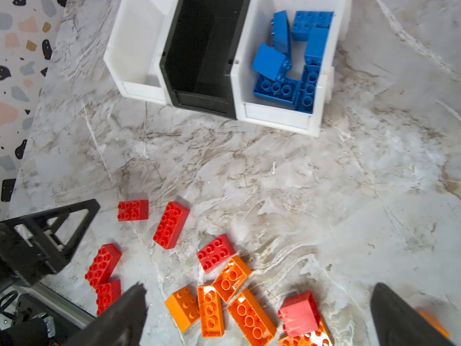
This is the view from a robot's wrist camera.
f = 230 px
**Question:** A caption banner slides in from one edge of the photo. From which edge, bottom or top, must it come to cover the blue brick at 271,64 before the orange brick at 253,322?
**Answer:** top

**Question:** Sweeping a ruler's edge bottom-to-top across the picture, which object does it meet first, the orange brick at 253,322 or the blue brick at 271,64?
**Answer:** the orange brick

